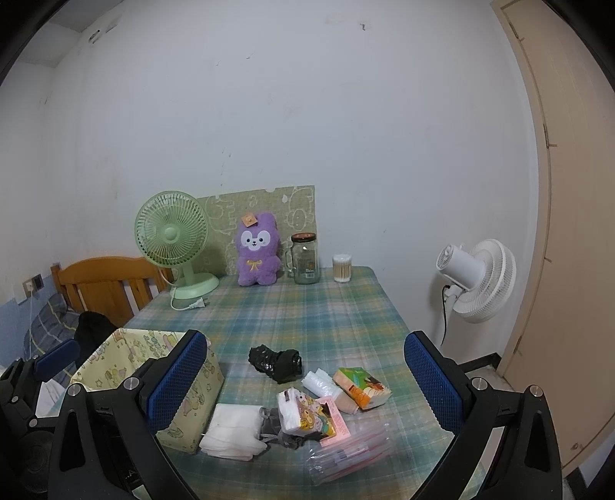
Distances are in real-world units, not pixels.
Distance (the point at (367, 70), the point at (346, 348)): 82.8cm
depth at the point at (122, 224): 73.5cm
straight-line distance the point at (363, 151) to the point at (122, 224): 94.2cm
